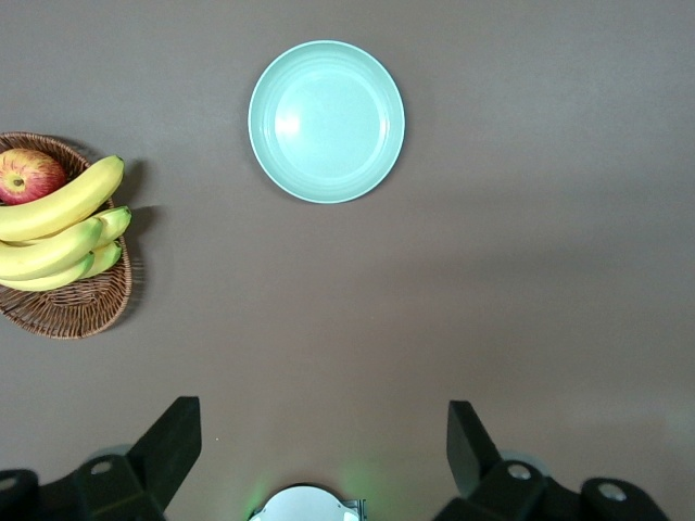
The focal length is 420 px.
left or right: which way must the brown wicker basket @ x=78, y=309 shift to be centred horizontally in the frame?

right

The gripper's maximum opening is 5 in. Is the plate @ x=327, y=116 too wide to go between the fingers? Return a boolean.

true

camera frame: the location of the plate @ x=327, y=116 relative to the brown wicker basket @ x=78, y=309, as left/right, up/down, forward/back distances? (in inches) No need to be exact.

right: 14 in; up: 10 in; back: 2 in

